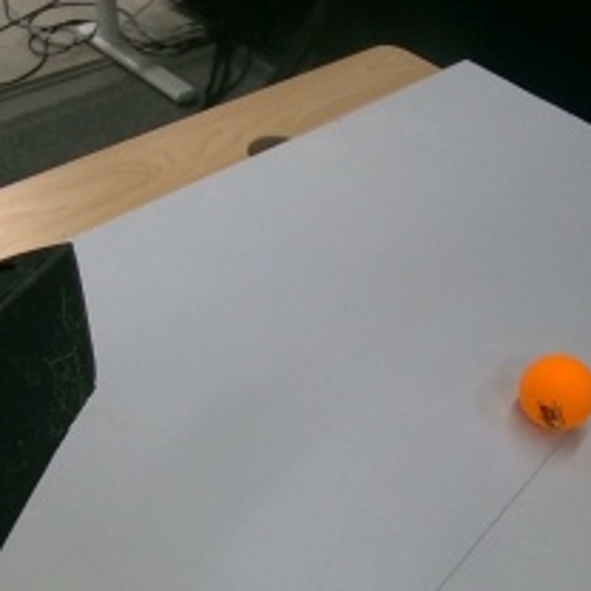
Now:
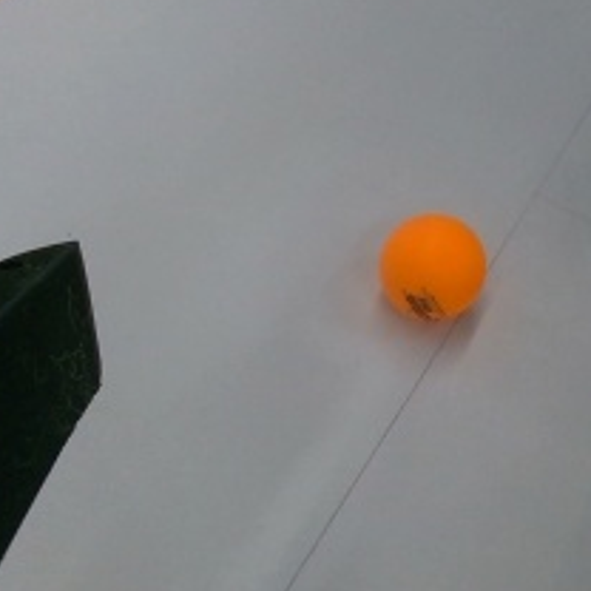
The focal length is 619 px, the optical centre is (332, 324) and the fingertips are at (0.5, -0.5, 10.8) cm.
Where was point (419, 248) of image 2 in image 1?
[552, 374]
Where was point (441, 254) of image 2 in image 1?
[569, 381]
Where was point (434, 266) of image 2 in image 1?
[562, 388]
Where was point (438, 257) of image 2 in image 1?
[567, 382]
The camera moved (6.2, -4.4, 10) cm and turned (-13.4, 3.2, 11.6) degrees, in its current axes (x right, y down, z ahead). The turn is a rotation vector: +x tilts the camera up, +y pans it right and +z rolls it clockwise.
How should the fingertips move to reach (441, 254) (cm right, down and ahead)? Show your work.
In image 1: (569, 381)
Lens distortion: small
Corrected for the turn = (569, 381) rotated by (13.4, -3.2, -11.6) degrees = (525, 191)
Parallax in x = 525 − 441 = 84 px
Pixels from centre = 525 − 332 = 193 px
Depth = (focal length × move right − pixels from centre × move ahead) ÷ parallax = (619 × 6.2 − 193 × 10) ÷ 84 = (3837.8 − 1930) ÷ 84 = 1907.8 ÷ 84 = 22.7 cm
Right of the camera = (x − centre x) × depth ÷ focal length = (441 − 332) × 22.7 ÷ 619 = 4.0 cm
Down from the camera = (y − centre y) × depth ÷ focal length = (254 − 324) × 22.7 ÷ 619 = -2.6 cm
Offset = (right, down, depth) − fingertips = (4.0, -2.6, 22.7) − (0.5, -0.5, 10.8) = (3.5, -2.1, 11.9) cm
Would the fingertips close on that exact spot? no
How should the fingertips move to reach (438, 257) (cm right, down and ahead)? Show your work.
In image 1: (567, 382)
Lens distortion: small
Corrected for the turn = (567, 382) rotated by (13.4, -3.2, -11.6) degrees = (523, 193)
Parallax in x = 523 − 438 = 85 px
Pixels from centre = 523 − 332 = 191 px
Depth = (focal length × move right − pixels from centre × move ahead) ÷ parallax = (619 × 6.2 − 191 × 10) ÷ 85 = (3837.8 − 1910) ÷ 85 = 1927.8 ÷ 85 = 22.7 cm
Right of the camera = (x − centre x) × depth ÷ focal length = (438 − 332) × 22.7 ÷ 619 = 3.9 cm
Down from the camera = (y − centre y) × depth ÷ focal length = (257 − 324) × 22.7 ÷ 619 = -2.5 cm
Offset = (right, down, depth) − fingertips = (3.9, -2.5, 22.7) − (0.5, -0.5, 10.8) = (3.4, -2.0, 11.9) cm
Would the fingertips close on that exact spot? no
